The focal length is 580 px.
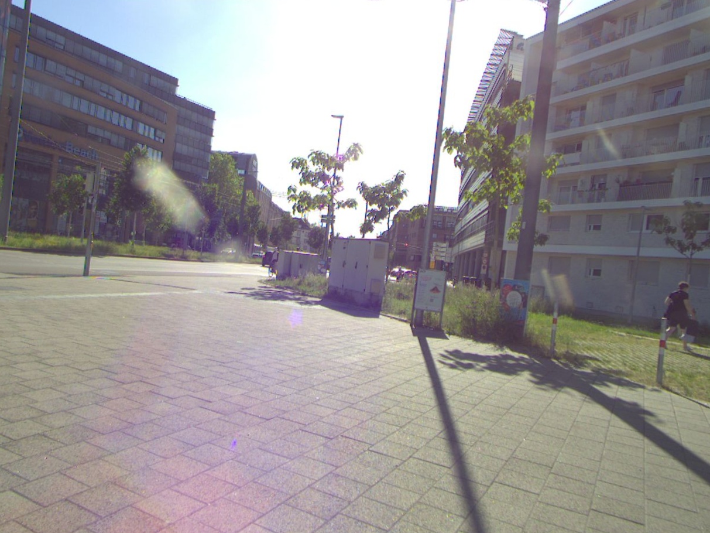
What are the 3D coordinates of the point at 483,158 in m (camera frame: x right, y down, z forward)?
(3.24, -2.67, 15.18)

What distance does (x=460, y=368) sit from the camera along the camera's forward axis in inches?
327

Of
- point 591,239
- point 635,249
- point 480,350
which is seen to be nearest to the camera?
point 480,350

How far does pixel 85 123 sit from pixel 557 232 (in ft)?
206

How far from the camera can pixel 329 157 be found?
23190mm

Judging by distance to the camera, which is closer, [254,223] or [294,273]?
[294,273]

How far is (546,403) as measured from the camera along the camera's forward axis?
6653mm

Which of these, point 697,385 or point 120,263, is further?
point 120,263

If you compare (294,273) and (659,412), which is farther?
(294,273)

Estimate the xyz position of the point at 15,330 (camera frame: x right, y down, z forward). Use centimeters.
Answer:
(-440, 80, 710)

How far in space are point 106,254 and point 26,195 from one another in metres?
48.2

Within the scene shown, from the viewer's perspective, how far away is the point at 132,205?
113 feet

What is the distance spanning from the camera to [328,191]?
81.3 feet

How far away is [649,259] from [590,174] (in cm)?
760

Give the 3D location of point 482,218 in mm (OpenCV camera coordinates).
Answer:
(12672, -4712, 59822)

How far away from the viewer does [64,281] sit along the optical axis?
15.0 m

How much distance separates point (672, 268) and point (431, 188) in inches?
1206

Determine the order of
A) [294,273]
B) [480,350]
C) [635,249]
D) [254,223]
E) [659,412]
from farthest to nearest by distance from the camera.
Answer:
[254,223], [635,249], [294,273], [480,350], [659,412]

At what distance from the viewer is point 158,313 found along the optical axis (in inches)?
408

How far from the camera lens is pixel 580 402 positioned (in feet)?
22.9

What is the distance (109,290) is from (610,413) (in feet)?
36.4

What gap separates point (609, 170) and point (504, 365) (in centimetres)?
3750

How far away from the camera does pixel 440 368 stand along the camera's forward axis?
26.6 ft
